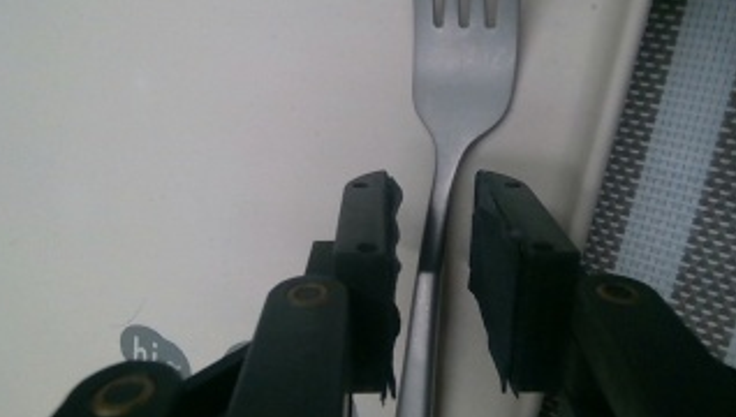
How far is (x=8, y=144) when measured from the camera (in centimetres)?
19.7

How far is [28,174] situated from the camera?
0.19m

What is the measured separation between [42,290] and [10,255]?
0.93 inches

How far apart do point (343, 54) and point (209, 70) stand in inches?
1.78

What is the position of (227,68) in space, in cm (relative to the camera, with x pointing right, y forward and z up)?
(-4.0, 14.3, 4.0)

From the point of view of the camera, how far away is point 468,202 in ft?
0.38

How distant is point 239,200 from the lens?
5.72 inches

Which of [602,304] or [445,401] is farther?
[445,401]

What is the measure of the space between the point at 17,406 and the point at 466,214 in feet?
0.65

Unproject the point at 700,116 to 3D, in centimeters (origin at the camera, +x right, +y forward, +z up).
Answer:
(6.4, 9.3, 1.8)

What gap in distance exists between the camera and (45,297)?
0.19 meters

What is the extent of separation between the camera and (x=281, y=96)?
136 mm

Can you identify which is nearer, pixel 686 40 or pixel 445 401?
pixel 686 40

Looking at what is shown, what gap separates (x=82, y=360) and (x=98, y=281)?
0.03 meters

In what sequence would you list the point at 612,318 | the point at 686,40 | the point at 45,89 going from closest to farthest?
the point at 612,318
the point at 686,40
the point at 45,89

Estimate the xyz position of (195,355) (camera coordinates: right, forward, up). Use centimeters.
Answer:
(-5.2, 15.8, -4.5)

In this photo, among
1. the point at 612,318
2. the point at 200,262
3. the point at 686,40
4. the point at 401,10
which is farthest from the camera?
the point at 200,262

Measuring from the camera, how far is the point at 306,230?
13.5cm

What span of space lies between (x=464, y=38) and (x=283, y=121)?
5.4cm

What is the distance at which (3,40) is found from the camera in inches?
7.65

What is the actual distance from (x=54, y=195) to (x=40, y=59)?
5.0 cm

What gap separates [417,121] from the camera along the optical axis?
11.8cm

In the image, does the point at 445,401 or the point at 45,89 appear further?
the point at 45,89
